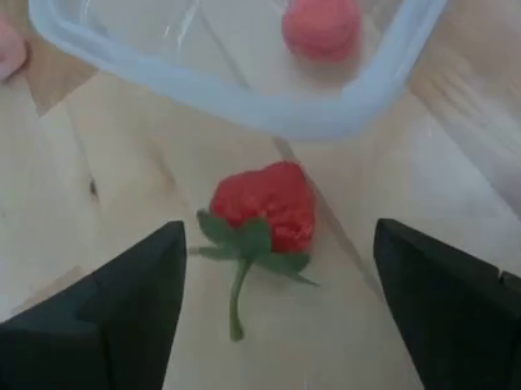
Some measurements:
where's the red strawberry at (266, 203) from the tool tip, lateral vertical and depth Left 0.004 m / up 0.003 m / forward 0.012 m.
